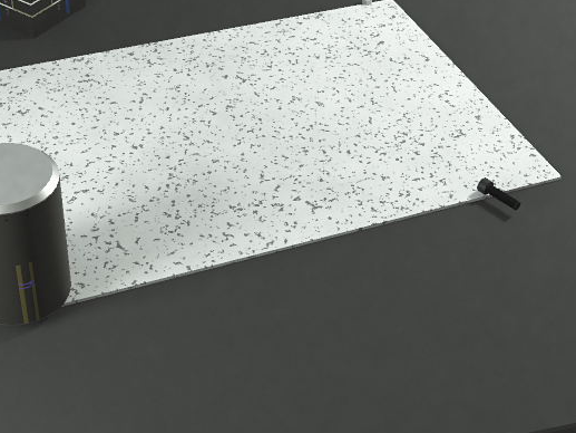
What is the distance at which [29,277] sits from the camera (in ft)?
2.48

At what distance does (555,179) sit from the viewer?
946mm

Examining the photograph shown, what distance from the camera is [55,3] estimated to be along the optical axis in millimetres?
1079

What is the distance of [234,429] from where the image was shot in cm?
73.1

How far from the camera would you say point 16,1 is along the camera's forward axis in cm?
105.8

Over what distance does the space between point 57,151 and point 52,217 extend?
8.06 inches

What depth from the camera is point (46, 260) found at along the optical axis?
0.76 metres

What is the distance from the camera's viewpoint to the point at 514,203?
35.55 inches

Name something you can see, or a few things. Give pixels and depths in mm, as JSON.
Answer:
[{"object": "can", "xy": [10, 232], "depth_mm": 727}, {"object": "bolt", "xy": [497, 193], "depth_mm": 911}]

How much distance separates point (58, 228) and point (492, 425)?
319mm

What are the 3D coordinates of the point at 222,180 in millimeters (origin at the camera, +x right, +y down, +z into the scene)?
(-54, -30, 921)

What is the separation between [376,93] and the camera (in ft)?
3.37

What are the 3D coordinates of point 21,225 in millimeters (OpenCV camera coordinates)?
(-172, 6, 727)

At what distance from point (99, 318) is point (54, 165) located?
4.70 inches

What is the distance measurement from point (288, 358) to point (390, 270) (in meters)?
0.12
